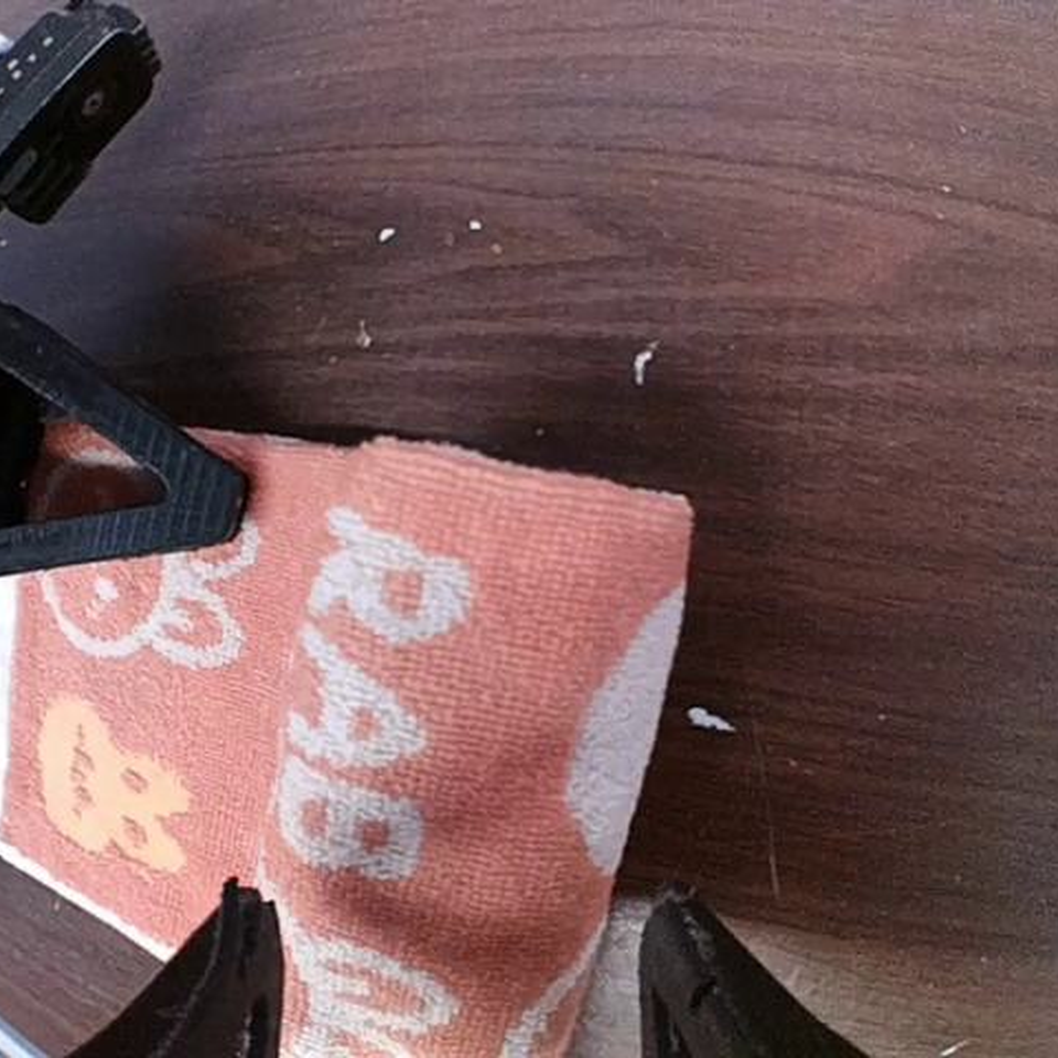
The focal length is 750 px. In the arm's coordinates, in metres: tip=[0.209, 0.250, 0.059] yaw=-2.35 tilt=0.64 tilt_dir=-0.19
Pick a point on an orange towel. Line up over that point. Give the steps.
Orange towel: at (378, 710)
Going straight down, the gripper lands at: (482, 900)
Gap right in the picture ≈ -0.012 m
Gap up in the picture ≈ 0.030 m
Picture right, in the arm's axes = (cos(yaw), sin(yaw)) = (cos(-2.35), sin(-2.35)) = (-0.703, -0.711)
Picture up, in the arm's axes = (-sin(yaw), cos(yaw)) = (0.711, -0.703)
Move = gap right * picture right + gap up * picture up = -0.012 * (-0.703, -0.711) + 0.030 * (0.711, -0.703) = (0.030, -0.013) m
Target = tip + move = (0.209, 0.250) + (0.030, -0.013) = (0.239, 0.237) m
Distance to move = sqrt(0.030^2 + (-0.013)^2) = 0.033 m
Lined up to begin with (within 0.02 m)? 0.033 >= 0.02, so no
